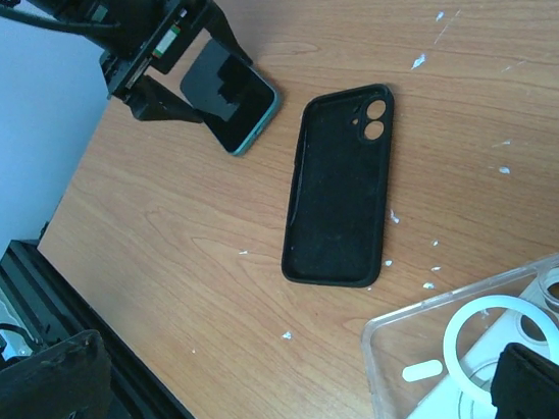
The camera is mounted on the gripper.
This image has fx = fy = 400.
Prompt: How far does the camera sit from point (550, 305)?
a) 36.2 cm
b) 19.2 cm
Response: b

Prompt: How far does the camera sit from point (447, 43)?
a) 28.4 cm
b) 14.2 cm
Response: a

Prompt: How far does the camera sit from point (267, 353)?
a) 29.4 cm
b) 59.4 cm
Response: a

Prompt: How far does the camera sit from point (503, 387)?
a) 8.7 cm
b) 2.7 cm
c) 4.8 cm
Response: a

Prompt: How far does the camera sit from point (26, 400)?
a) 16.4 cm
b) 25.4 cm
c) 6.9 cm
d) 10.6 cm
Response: c

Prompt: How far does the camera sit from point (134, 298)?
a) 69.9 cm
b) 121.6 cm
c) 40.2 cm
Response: c

